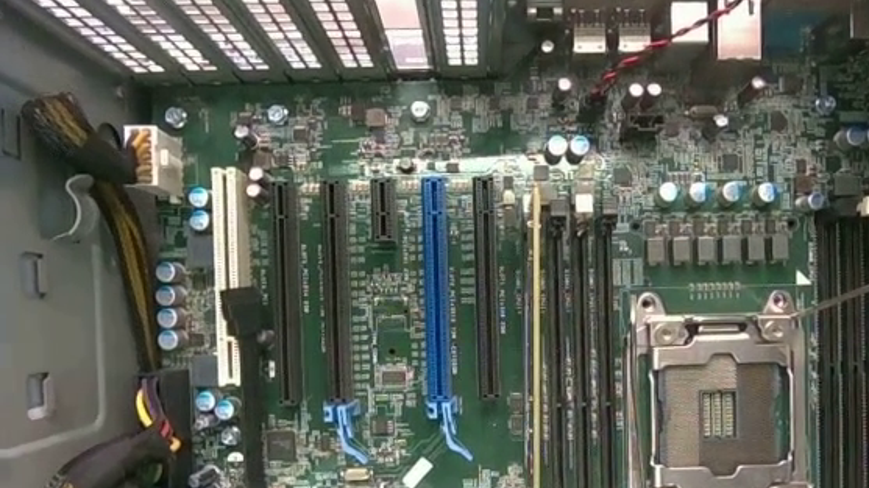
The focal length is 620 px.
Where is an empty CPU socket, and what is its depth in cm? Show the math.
Pixel: (720, 413)
Opposite edges: (630, 415), (803, 409)
Apparent size = sqrt((803 - 630)^2 + (415 - 409)^2) = 173 px
True size: about 7.6 cm
Distance from the camera = focal length * true size / apparent size = 620 * 7.6 / 173 = 27.2 cm
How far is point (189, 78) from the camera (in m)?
0.25
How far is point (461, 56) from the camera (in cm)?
23.7
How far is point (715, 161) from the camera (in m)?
0.26
